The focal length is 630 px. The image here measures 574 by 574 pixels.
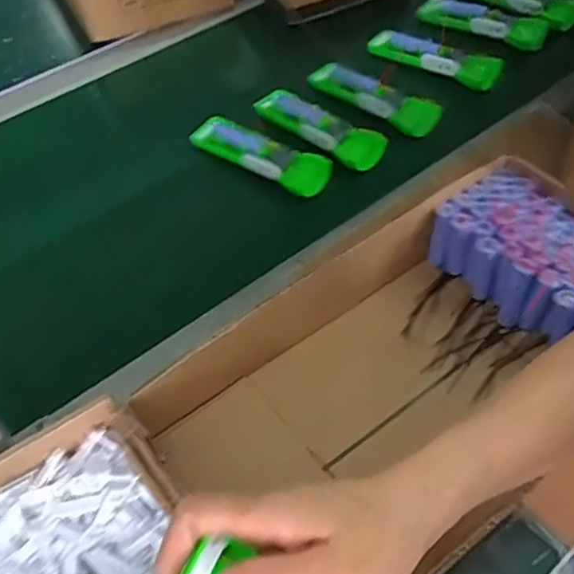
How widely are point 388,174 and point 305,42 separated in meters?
0.243

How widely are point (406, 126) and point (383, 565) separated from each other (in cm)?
53.2

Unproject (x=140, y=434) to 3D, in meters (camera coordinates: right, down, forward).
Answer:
(-0.098, 0.098, 0.416)

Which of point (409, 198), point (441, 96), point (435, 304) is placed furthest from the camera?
point (441, 96)

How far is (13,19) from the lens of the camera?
83.8 centimetres

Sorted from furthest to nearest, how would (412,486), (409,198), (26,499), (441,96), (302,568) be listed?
(441,96), (409,198), (26,499), (412,486), (302,568)

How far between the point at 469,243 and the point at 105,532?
0.360 meters

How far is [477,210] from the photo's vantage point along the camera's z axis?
53.4 centimetres

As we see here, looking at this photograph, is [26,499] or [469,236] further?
[469,236]

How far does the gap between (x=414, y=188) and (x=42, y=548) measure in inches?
18.29

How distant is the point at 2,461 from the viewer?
0.433 metres

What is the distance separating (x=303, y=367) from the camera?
51.7 cm

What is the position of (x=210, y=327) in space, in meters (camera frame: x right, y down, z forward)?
(-0.070, 0.037, 0.567)

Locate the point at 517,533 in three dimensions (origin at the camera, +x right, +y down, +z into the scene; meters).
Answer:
(0.172, 0.184, 0.467)

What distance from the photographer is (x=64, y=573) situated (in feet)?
1.405

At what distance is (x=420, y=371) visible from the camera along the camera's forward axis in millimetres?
529

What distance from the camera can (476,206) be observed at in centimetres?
53.7

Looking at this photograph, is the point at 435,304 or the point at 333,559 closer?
the point at 333,559

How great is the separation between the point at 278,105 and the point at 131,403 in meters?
0.397

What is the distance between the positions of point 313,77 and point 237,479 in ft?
1.609

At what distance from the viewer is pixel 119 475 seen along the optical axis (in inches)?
17.31

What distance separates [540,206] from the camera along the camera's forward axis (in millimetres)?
541

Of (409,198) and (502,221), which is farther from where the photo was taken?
(409,198)
